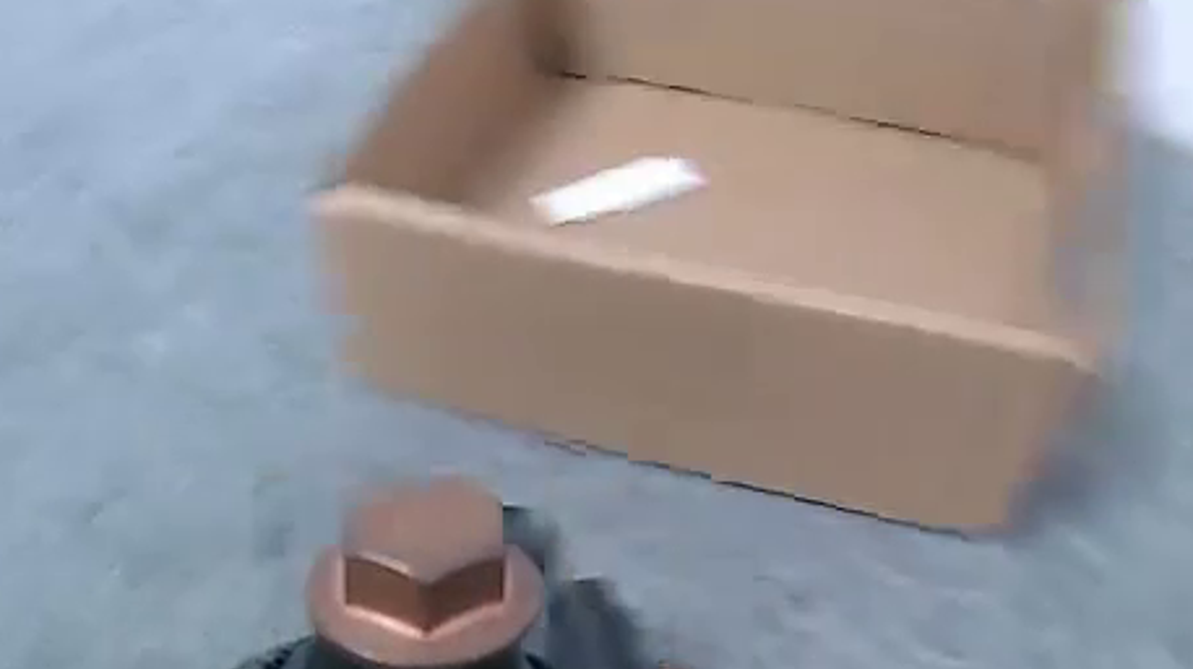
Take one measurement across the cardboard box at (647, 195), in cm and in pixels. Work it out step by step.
Physical span ≈ 19.7 cm
Edge pixels: (352, 153), (1117, 262)
Apparent span = √((1117 − 352)² + (262 − 153)²) = 773 px
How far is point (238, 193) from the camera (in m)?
0.411
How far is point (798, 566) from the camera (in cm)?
30.4
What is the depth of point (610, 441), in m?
0.321
